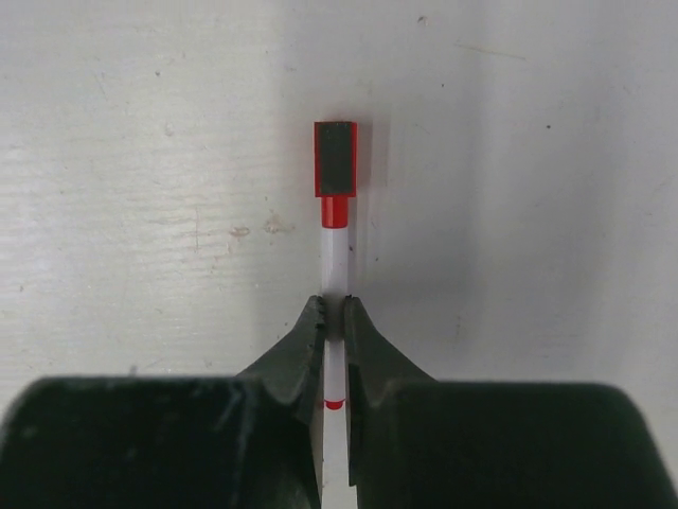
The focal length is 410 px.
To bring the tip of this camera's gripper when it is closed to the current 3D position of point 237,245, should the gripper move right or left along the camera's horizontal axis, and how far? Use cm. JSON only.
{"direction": "left", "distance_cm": 3.5}

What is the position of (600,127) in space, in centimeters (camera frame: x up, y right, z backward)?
(4.3, 8.6, -13.6)

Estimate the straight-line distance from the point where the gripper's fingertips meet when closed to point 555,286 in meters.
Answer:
0.081

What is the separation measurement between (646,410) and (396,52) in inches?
6.62

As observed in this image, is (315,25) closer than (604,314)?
Yes

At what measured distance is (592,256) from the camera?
147 mm

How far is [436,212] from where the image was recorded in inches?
5.66

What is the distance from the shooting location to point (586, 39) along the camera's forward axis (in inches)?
5.06

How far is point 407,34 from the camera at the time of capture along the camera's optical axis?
0.423 ft

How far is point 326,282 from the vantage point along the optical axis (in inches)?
5.71

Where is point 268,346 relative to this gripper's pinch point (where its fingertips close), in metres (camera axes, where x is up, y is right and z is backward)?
(-0.016, -0.026, -0.009)

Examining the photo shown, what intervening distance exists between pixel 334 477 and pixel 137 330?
0.334ft

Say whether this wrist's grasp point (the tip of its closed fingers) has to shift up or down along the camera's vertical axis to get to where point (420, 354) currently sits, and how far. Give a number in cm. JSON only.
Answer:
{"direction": "down", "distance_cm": 2.0}

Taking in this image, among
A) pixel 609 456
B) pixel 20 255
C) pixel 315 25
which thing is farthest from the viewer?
pixel 20 255

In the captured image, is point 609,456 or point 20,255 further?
point 20,255

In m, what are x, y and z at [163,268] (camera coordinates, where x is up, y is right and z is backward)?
(-0.004, -0.065, -0.150)

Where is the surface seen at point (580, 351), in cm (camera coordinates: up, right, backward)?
(-3.6, 9.2, -15.7)

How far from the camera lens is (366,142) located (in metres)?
0.138

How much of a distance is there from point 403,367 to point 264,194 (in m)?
0.083

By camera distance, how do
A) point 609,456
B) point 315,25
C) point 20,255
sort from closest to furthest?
point 609,456 → point 315,25 → point 20,255

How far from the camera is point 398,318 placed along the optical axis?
0.507 ft

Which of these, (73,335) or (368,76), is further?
(73,335)

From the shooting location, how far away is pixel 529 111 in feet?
0.441

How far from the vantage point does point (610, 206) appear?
0.142 metres

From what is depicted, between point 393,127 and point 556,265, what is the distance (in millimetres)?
77

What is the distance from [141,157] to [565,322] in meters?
0.164

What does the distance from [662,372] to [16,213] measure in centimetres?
24.9
